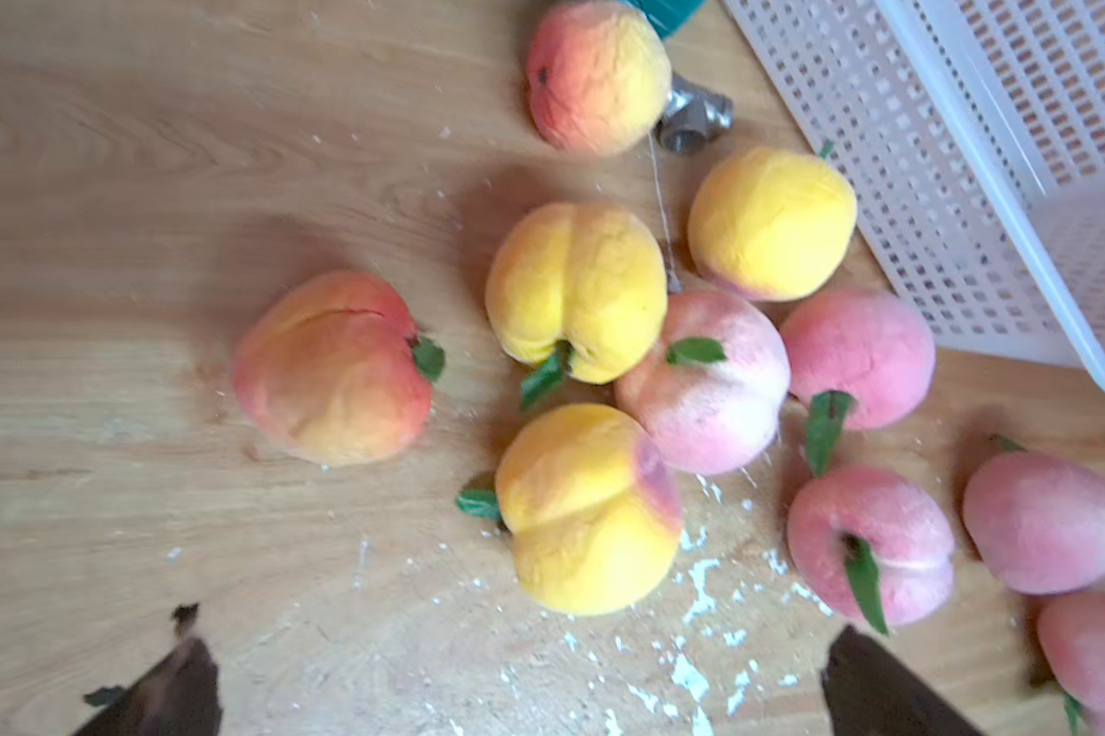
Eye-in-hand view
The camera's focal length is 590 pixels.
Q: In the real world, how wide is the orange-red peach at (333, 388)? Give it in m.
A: 0.065m
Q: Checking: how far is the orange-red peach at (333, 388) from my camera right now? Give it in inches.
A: 8.0in
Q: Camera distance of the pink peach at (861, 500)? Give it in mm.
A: 292mm
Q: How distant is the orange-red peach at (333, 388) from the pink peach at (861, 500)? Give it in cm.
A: 26.1cm
